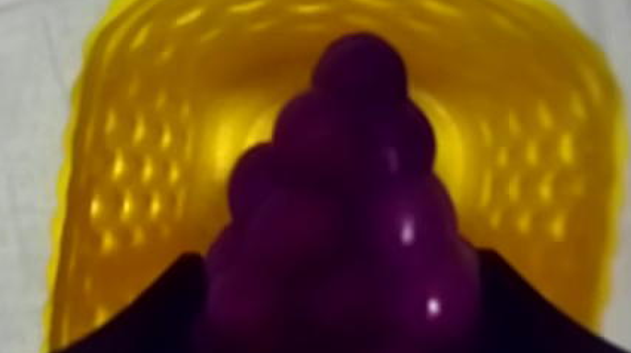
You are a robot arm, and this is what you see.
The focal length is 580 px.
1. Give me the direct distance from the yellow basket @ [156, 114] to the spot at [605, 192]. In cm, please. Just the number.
16.9
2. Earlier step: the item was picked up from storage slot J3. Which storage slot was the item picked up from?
The item was picked up from storage slot J3.
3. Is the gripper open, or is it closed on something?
It is closed around the purple object between its dark fingers.
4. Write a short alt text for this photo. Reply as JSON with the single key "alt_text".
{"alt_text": "A bunch of shiny purple toy grapes between dark gripper fingers, above a yellow basket."}
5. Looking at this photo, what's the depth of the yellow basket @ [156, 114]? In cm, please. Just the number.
22.1
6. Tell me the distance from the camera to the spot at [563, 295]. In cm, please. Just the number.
19.3
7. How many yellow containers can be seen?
Just one
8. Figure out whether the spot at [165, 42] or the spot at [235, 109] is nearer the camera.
spot at [165, 42]
